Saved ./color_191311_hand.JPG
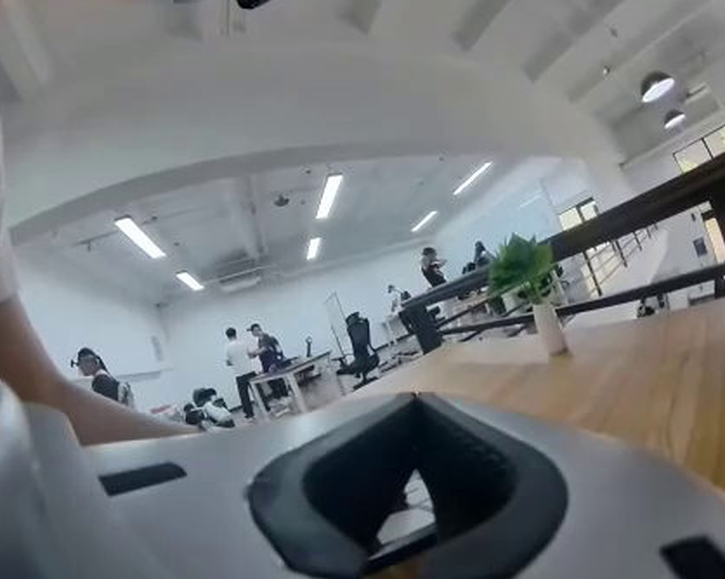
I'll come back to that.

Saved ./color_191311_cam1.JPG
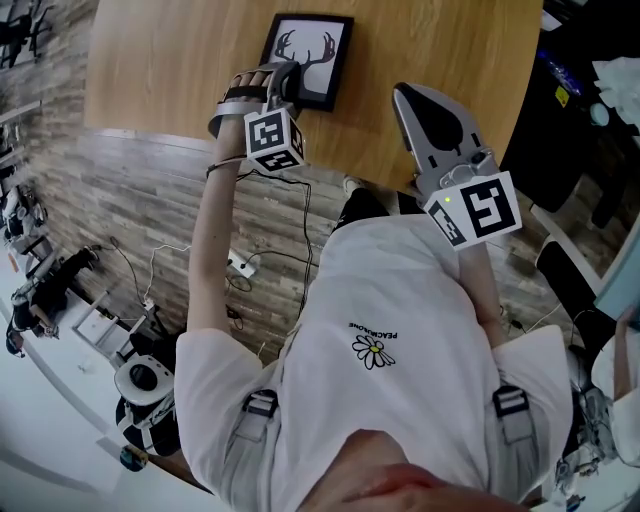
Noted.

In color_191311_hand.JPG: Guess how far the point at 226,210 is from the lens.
420 cm
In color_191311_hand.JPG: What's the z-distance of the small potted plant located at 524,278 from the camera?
47 cm
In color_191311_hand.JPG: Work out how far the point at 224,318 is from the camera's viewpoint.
571 cm
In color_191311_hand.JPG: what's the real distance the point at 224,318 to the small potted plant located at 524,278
629 cm
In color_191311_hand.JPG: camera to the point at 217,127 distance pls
146 cm
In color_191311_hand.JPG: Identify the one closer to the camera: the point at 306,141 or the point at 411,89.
the point at 306,141
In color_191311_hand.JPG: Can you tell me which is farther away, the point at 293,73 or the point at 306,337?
the point at 306,337
